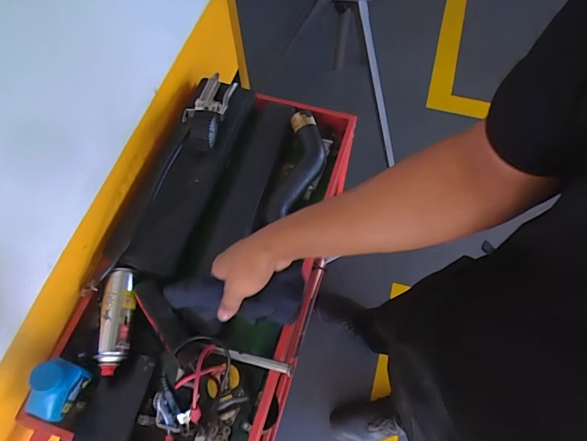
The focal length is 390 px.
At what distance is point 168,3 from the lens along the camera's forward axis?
4.036 ft

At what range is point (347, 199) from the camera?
42.4 cm

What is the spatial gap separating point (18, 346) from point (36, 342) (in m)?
0.024

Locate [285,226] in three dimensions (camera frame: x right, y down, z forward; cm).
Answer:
(-0.9, 0.6, 44.5)

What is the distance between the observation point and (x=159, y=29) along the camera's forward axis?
1360mm

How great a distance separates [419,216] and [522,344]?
7.80 inches

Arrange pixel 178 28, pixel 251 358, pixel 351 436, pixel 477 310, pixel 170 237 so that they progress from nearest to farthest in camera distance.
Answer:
pixel 477 310 → pixel 251 358 → pixel 170 237 → pixel 351 436 → pixel 178 28

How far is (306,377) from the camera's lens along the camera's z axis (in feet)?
4.058

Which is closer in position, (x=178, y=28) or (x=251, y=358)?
(x=251, y=358)

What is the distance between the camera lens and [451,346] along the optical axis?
48.5 centimetres

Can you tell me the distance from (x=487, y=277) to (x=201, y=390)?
1.451 feet

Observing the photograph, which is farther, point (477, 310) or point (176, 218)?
point (176, 218)

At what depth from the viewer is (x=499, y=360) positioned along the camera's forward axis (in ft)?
1.490

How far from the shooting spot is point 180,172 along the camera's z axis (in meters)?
0.710

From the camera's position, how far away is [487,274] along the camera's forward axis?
0.490 metres

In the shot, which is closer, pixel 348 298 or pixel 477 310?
pixel 477 310

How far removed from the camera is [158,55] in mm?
1484

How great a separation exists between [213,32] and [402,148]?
3.578 feet

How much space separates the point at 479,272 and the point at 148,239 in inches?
20.64

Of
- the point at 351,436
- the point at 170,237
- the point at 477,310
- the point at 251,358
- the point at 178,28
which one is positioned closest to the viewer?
the point at 477,310

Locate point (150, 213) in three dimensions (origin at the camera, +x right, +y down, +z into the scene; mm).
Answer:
(-250, -12, 689)

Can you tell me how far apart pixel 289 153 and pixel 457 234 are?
48.2 centimetres

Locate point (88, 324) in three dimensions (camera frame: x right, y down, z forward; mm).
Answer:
(-344, 174, 660)
